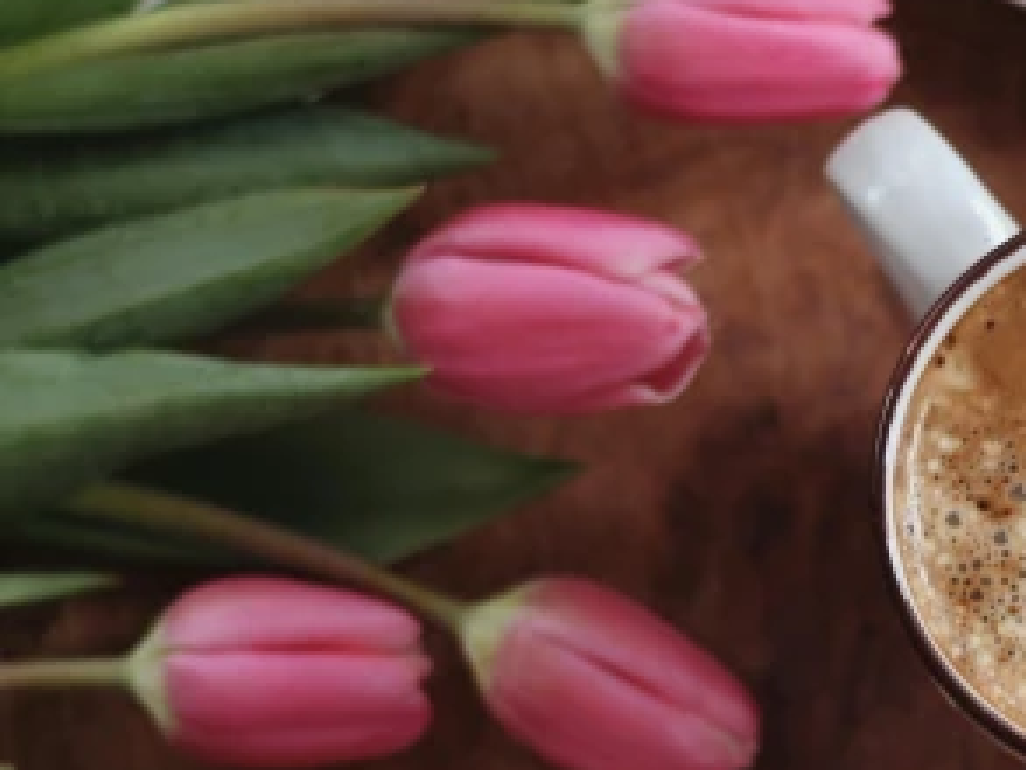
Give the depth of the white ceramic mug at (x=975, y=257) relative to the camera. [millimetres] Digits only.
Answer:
546
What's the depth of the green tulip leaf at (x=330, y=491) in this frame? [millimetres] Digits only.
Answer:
580
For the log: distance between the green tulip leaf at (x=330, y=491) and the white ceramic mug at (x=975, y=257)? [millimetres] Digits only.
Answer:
110
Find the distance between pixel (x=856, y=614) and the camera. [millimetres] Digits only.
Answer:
600
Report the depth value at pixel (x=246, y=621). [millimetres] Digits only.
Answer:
548
